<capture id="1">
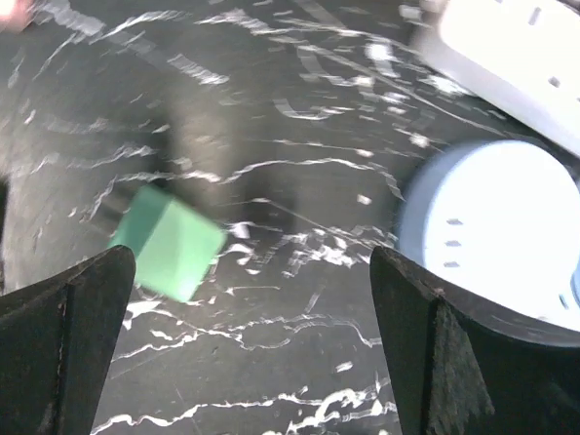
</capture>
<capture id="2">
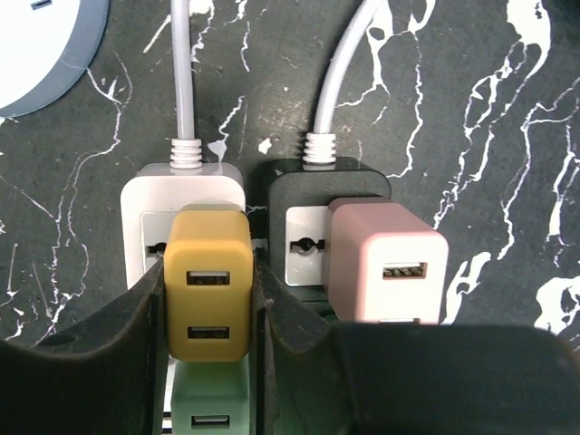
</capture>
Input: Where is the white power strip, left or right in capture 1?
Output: right
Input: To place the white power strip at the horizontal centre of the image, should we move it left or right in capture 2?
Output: right
